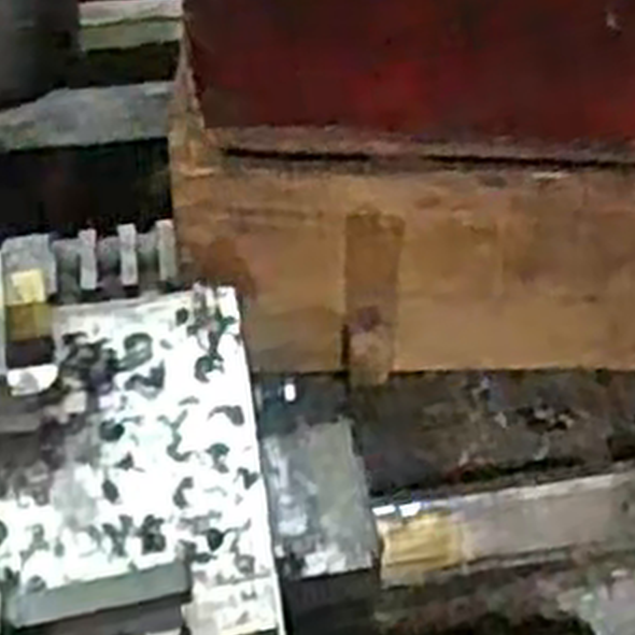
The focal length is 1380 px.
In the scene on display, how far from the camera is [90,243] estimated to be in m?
0.56

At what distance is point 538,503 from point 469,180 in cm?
15.6

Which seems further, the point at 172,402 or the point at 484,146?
the point at 484,146

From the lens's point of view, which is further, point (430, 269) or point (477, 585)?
point (430, 269)

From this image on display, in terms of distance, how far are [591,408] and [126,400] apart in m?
0.32

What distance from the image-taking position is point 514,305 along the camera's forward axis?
0.69m

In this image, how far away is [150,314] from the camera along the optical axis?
517 millimetres

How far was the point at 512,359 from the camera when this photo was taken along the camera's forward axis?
28.52 inches

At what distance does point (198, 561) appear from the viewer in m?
0.46

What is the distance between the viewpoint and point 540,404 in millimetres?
728

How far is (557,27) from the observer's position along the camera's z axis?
54.9 cm

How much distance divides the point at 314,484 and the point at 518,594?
9.7cm

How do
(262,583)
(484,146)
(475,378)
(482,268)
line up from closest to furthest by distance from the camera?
(262,583) < (484,146) < (482,268) < (475,378)

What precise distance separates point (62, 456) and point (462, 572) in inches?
6.65

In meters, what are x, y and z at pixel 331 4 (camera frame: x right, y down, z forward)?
(0.005, -0.124, 0.541)

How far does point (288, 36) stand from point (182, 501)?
195mm

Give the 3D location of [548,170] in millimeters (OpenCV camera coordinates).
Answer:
(104, -66, 616)

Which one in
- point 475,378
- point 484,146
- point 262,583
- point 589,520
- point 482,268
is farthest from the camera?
point 475,378

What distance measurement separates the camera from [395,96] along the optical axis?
58.4 cm

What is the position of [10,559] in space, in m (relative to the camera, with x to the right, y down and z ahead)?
(-0.097, 0.076, 0.461)

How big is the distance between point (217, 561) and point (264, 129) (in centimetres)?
21.1

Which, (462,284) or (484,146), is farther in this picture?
(462,284)

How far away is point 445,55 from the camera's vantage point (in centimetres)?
56.6
